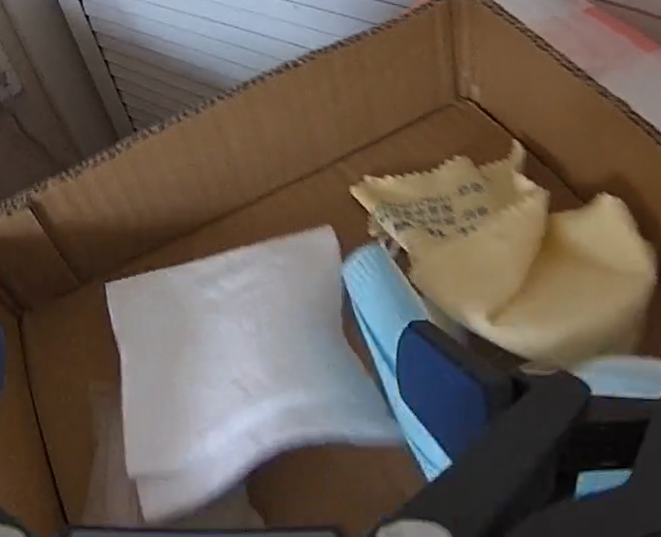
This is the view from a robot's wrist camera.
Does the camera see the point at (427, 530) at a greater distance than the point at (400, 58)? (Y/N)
N.
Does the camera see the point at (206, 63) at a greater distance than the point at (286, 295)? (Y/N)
Y.
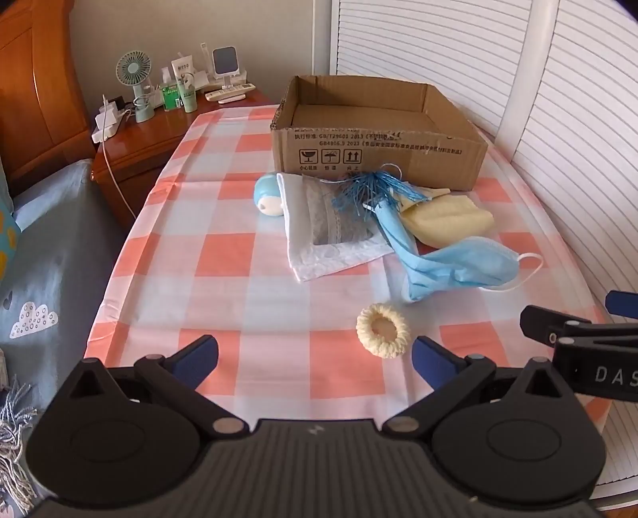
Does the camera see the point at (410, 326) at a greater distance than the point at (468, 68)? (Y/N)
N.
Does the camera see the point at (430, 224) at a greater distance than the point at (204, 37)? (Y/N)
N.
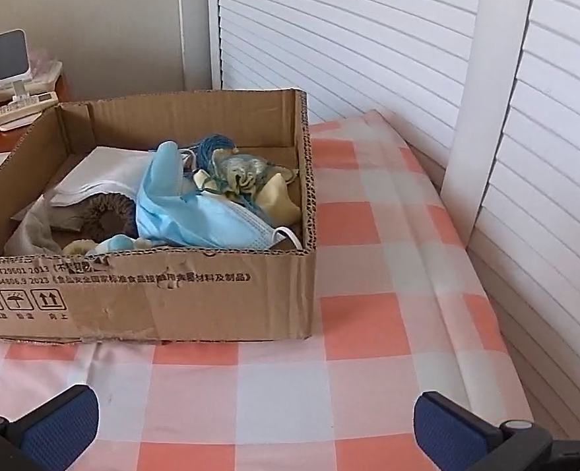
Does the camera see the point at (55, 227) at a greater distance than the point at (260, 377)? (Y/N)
Y.
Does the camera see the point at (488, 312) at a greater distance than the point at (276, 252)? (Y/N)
Y.
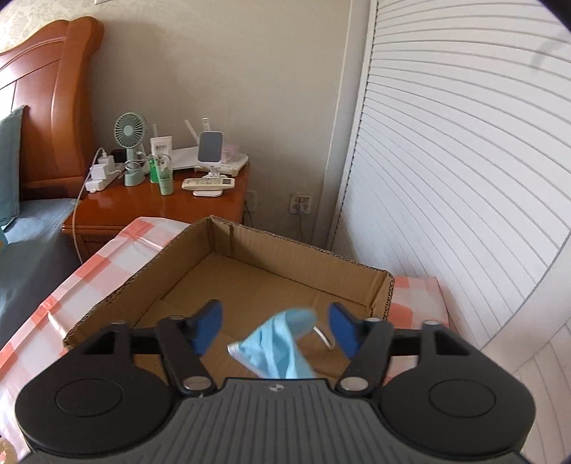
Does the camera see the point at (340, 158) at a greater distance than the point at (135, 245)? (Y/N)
Y.
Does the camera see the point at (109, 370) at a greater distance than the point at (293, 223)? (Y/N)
N.
